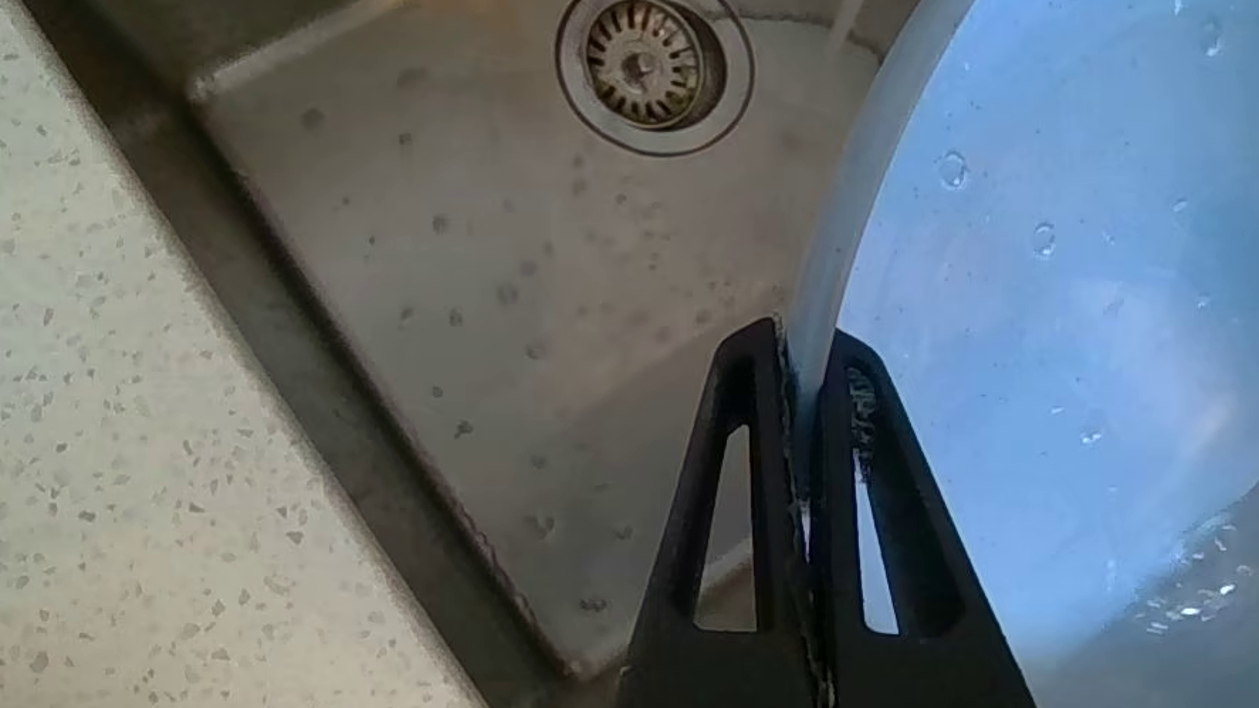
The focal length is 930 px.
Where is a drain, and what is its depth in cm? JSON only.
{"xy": [652, 44], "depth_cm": 54.6}
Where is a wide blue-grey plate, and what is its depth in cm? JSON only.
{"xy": [1219, 508], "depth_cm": 21.5}
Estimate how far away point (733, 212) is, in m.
0.542
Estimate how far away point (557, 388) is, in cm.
49.6
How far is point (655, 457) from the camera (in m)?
0.504
